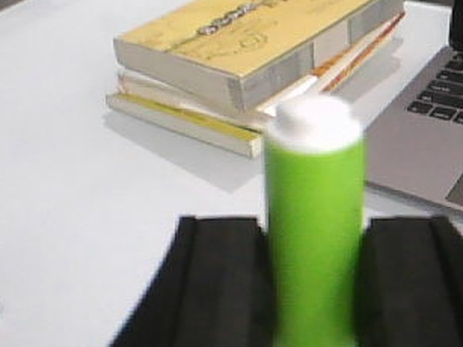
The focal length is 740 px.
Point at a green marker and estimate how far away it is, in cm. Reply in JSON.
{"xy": [314, 136], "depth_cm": 10.2}
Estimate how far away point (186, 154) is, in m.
0.55
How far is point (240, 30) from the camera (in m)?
0.58
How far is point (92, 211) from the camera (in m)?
0.50
